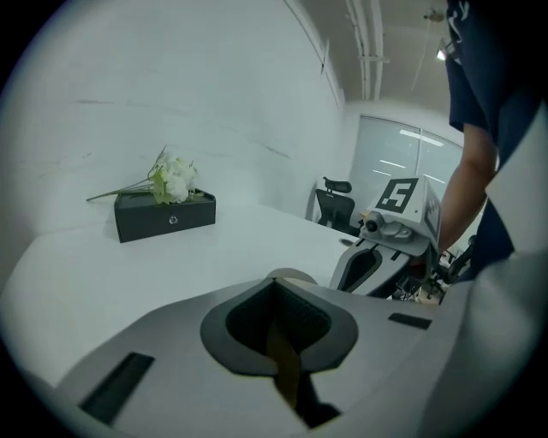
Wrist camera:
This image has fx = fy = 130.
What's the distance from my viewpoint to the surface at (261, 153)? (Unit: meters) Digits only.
0.607
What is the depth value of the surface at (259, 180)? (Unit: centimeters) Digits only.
67.0
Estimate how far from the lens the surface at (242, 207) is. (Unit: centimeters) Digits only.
57.4
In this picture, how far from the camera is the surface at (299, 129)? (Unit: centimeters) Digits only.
80.4
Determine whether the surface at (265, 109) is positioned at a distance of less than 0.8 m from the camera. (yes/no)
yes
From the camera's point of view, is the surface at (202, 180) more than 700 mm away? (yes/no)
no
